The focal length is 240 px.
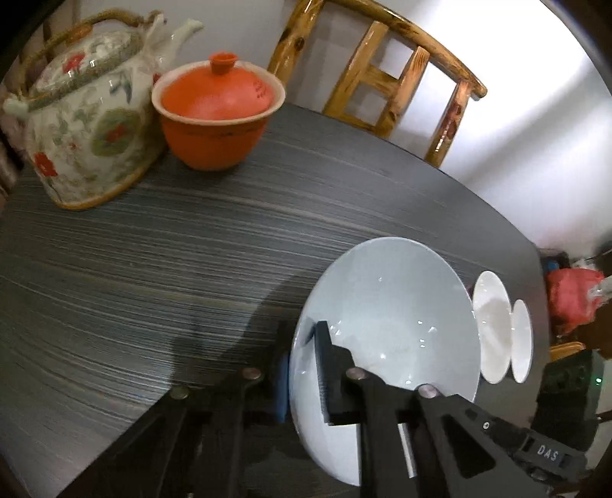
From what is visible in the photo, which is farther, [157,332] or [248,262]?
[248,262]

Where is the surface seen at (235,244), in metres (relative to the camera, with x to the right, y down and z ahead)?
(-0.045, -0.014, 0.157)

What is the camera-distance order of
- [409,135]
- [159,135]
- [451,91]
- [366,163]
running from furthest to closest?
[409,135] > [451,91] > [366,163] > [159,135]

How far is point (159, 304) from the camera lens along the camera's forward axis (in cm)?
12.7

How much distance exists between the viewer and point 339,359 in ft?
0.296

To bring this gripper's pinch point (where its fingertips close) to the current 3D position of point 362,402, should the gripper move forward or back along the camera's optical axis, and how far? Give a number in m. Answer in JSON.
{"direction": "back", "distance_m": 0.067}

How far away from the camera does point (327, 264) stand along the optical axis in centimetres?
17.7

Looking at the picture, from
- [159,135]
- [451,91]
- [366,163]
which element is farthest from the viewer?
[451,91]

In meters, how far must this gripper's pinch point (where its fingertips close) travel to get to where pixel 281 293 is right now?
0.034

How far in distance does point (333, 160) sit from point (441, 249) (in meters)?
0.158

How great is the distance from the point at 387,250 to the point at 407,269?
0.088 ft

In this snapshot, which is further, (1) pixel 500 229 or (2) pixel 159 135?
(1) pixel 500 229

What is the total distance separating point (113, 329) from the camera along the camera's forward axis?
0.110m

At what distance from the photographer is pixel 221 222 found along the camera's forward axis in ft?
0.517

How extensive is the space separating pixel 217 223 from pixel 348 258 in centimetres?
9.4

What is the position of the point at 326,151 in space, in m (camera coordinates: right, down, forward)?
(0.025, -0.113, 0.215)

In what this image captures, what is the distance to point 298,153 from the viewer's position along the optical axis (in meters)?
0.202

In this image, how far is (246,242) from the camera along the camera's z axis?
0.524ft

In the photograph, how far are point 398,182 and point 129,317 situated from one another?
0.935 feet

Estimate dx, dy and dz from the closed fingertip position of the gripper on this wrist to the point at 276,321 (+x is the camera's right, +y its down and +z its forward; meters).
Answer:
(-0.016, 0.003, 0.021)

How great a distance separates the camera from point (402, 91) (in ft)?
0.956

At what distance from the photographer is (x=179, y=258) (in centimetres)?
14.0

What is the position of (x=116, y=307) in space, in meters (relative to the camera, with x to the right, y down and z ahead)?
(-0.119, 0.027, 0.115)

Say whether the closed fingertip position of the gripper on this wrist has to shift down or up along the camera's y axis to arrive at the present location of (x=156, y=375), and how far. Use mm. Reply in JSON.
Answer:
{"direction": "down", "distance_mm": 33}

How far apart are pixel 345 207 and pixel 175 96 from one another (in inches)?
6.31

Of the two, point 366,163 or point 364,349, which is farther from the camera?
point 366,163

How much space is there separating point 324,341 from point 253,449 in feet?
0.321
